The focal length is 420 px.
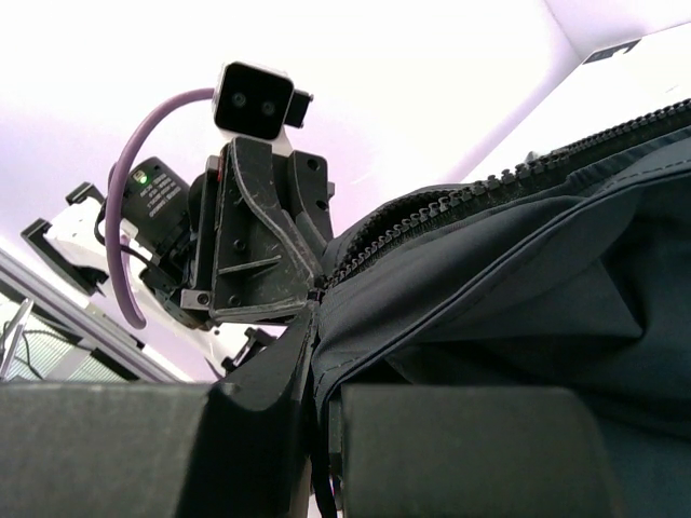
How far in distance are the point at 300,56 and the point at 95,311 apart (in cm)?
59.5

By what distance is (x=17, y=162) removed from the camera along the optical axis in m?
0.71

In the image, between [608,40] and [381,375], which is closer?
[381,375]

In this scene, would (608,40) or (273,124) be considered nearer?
(273,124)

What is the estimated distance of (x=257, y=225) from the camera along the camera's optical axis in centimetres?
22.7

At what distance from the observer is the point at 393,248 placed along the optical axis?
0.11 meters

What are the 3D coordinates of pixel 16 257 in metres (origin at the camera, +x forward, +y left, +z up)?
(0.735, 0.579, 0.015)

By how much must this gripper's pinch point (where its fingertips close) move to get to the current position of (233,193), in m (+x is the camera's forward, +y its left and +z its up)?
(0.086, 0.056, 0.057)

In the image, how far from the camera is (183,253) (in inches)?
12.25

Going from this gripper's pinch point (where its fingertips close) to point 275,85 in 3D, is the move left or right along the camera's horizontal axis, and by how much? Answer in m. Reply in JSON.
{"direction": "left", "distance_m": 0.036}

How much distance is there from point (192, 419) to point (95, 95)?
0.84 metres

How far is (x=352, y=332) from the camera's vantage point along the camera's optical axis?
9.7cm

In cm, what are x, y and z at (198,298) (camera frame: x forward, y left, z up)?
(22.7, 7.9, -1.8)

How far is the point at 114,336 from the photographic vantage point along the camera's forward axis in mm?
775

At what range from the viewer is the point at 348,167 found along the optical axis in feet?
2.71

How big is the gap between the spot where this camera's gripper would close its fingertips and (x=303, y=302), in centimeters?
1.9

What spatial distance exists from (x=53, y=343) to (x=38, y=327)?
0.04m

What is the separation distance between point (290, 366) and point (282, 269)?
0.343 ft

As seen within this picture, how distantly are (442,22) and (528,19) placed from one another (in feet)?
0.59

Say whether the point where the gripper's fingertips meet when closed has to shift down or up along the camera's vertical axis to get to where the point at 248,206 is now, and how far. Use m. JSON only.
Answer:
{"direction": "up", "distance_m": 0.047}

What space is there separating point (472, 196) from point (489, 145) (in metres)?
0.83

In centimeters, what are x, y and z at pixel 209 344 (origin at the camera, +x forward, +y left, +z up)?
(51.1, 16.4, -9.6)

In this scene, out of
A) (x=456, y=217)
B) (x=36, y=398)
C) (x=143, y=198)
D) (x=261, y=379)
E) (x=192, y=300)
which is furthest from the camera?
(x=143, y=198)

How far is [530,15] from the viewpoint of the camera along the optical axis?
0.81 metres

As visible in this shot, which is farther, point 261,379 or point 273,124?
point 273,124

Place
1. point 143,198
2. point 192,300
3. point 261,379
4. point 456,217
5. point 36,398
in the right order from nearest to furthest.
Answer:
point 36,398 → point 261,379 → point 456,217 → point 192,300 → point 143,198

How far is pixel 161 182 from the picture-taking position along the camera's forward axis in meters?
0.29
